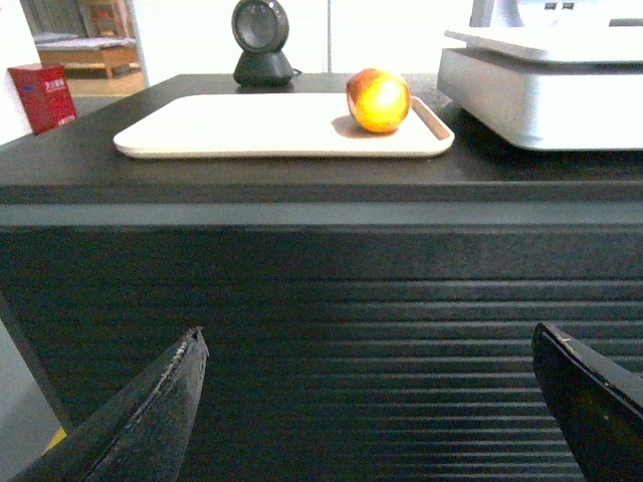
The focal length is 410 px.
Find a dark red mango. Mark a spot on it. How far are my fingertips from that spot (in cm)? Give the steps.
Where the fingertips would meet: pixel (367, 342), depth ≈ 10.0 cm
Dark red mango: pixel (377, 99), depth ≈ 38.2 cm
Forward = object depth − fingertip depth = 38.2 − 10.0 = 28.2 cm
Right of the fingertips ≈ 3.4 cm
Down from the fingertips ≈ -16.5 cm
Total distance = √(forward² + right² + down²) = √(28.2² + 3.4² + (-16.5)²) = 32.8 cm
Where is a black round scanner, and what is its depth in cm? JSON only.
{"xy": [261, 39], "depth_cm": 65.9}
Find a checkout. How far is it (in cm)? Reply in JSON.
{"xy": [322, 291], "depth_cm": 34.4}
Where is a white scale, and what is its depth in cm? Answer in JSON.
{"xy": [543, 91], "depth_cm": 29.6}
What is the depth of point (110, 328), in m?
0.37
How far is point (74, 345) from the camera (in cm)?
37.9
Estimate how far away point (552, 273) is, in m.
0.34
